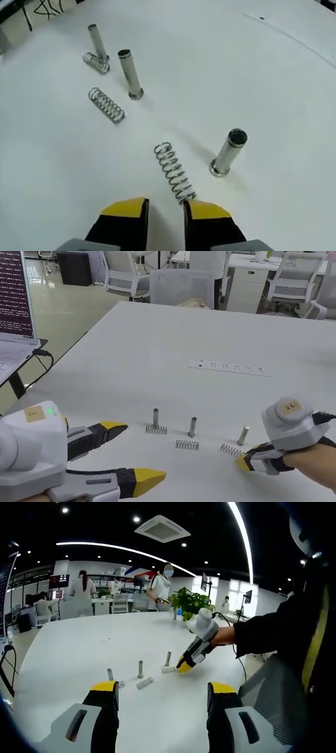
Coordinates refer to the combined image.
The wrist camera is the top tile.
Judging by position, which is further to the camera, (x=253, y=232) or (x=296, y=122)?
(x=296, y=122)

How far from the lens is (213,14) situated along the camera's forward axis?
303 mm

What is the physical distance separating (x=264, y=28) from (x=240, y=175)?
0.29 m

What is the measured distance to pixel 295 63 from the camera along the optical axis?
0.22 m

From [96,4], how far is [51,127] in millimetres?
401

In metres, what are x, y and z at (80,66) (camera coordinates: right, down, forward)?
(-0.129, -0.087, 0.239)

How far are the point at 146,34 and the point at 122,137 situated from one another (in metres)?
0.19

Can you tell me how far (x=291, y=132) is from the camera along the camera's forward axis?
0.532 feet

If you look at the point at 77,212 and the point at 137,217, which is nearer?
the point at 137,217

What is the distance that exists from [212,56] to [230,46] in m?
0.04

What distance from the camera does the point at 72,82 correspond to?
220 mm

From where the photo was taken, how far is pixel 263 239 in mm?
113

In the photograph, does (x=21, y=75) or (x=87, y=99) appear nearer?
(x=87, y=99)

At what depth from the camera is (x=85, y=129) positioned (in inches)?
7.05

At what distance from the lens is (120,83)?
21.1 centimetres

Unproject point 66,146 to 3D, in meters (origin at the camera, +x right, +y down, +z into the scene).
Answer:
(-0.107, 0.023, 0.169)

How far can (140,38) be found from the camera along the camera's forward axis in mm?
263
